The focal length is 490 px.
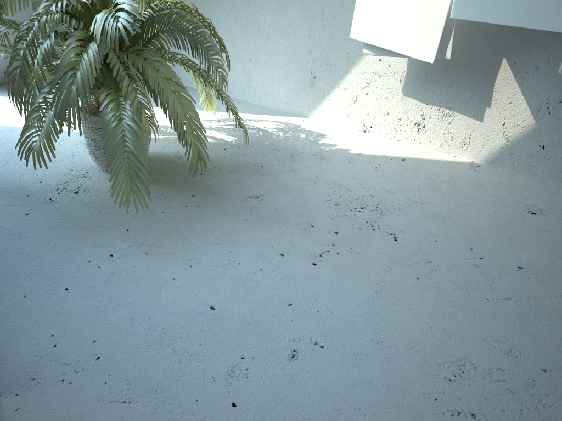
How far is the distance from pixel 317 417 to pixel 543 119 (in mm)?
1654

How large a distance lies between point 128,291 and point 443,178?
4.68 feet

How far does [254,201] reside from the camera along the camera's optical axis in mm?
1975

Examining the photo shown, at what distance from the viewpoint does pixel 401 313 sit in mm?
1446

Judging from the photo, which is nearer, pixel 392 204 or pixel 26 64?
pixel 26 64

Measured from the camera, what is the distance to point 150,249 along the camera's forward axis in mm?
1685

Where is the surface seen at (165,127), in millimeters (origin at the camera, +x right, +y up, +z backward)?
(-618, 445, -2602)

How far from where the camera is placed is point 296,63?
104 inches

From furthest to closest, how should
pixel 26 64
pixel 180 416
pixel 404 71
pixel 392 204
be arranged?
pixel 404 71, pixel 392 204, pixel 26 64, pixel 180 416

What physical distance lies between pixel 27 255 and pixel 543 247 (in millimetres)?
1801

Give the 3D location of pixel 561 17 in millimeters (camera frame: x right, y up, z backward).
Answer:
(900, 619, -1561)

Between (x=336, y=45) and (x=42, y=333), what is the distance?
6.19ft

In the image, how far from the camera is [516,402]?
3.91 feet

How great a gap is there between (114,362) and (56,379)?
0.46 feet

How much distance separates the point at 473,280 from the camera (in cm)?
158

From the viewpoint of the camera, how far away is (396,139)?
2.52 m

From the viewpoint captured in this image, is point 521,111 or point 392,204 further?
point 521,111

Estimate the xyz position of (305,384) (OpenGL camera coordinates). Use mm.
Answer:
(61, -439, -1225)

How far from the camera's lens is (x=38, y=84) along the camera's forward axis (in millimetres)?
1709

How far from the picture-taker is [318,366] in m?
1.27

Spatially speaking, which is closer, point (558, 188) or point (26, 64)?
point (26, 64)

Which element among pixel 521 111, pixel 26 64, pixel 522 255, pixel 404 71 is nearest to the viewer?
pixel 26 64

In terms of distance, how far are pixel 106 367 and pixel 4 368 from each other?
0.26 meters
